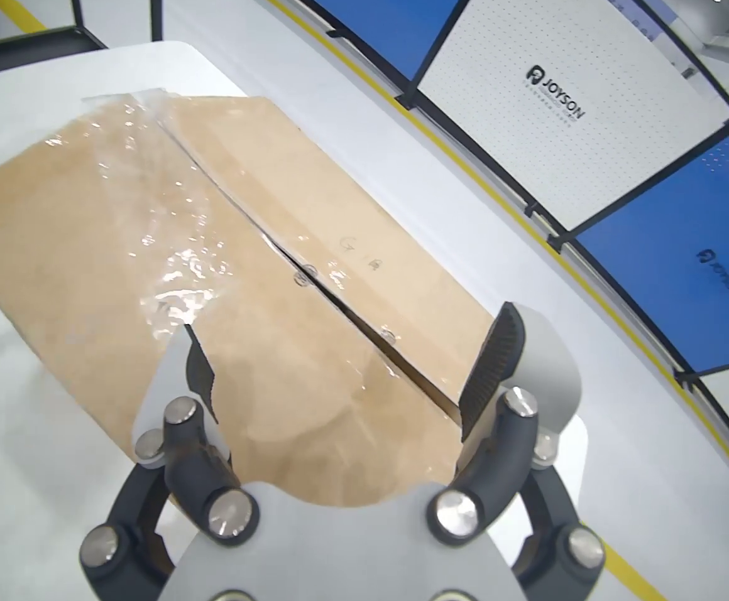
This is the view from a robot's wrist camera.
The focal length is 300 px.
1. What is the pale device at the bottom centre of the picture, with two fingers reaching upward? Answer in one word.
Gripper
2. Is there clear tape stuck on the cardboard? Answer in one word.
Yes
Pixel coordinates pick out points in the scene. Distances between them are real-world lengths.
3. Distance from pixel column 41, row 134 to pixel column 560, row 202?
Roughly 8 feet.
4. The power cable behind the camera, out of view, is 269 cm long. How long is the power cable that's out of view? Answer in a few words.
269 cm long
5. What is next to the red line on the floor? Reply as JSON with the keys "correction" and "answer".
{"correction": "The line on the floor is yellow, not red.", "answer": "Blue and white panels in black frames"}
